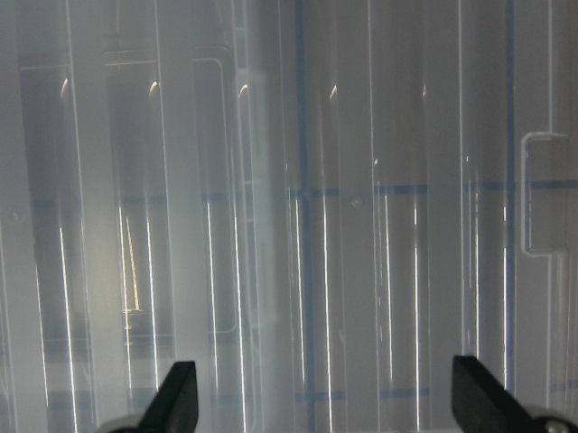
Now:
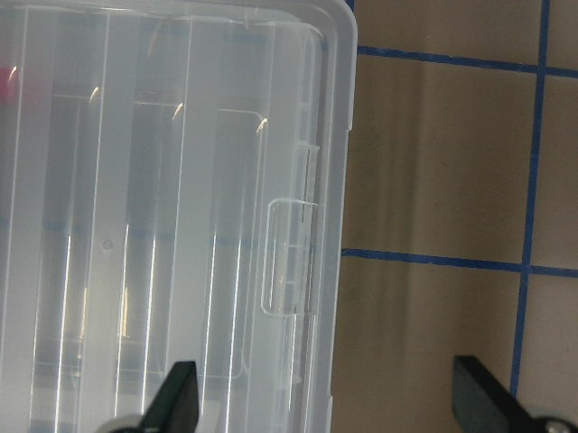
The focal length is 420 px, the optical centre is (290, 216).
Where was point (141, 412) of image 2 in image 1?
[156, 378]
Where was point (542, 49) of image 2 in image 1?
out of view
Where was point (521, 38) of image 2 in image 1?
out of view
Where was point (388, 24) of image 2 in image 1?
out of view
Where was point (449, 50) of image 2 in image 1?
out of view
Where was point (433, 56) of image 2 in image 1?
out of view
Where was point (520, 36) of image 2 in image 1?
out of view
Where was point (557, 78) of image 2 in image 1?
out of view
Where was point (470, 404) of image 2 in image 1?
on the gripper
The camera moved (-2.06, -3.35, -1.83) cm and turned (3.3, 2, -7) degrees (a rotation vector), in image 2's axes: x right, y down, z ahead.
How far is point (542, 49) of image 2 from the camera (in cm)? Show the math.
In image 1: out of view, so can't triangulate
Depth ≈ 49.7 cm
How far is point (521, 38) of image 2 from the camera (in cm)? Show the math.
In image 1: out of view, so can't triangulate
Depth ≈ 49.6 cm
